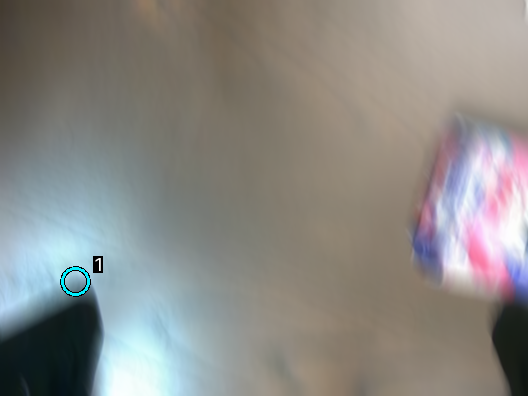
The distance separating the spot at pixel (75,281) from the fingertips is 273mm.
